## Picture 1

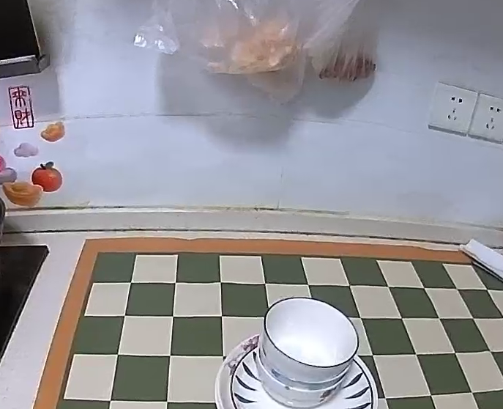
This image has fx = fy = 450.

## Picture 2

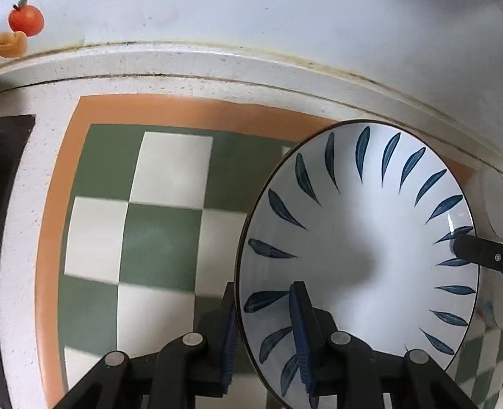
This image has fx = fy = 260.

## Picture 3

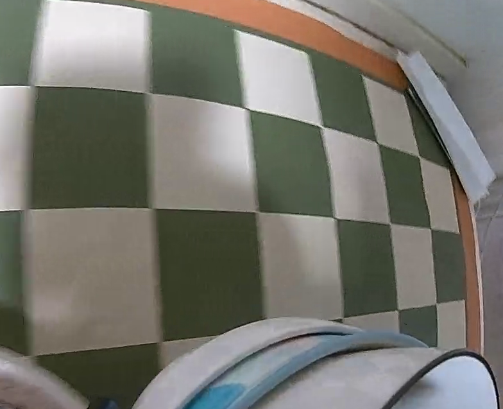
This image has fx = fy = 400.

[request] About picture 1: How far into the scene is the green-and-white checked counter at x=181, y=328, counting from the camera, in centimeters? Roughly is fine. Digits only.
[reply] 63
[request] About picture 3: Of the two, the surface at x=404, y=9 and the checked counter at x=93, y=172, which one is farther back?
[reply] surface at x=404, y=9
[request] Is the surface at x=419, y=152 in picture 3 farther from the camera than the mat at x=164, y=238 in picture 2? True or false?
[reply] True
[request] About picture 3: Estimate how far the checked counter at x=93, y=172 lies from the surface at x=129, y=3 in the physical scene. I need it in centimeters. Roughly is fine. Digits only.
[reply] 14
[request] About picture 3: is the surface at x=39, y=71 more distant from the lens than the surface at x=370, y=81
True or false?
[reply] False
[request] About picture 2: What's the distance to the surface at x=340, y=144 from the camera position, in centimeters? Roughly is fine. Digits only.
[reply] 14
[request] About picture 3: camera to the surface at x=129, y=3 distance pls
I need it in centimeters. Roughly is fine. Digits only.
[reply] 25
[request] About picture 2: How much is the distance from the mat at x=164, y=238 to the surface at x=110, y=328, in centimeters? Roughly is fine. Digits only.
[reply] 11
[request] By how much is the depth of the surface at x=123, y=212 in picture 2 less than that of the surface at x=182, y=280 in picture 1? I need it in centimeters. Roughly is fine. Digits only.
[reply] 49
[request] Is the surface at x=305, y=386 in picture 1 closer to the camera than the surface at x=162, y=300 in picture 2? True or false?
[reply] False
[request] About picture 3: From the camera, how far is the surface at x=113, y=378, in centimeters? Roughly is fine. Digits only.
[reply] 19
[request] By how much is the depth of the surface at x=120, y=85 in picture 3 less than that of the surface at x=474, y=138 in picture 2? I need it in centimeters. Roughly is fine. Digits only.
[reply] 10
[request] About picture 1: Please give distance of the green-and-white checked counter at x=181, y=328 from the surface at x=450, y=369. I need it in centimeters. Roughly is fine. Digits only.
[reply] 42
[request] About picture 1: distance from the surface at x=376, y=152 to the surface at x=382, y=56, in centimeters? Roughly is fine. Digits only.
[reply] 19
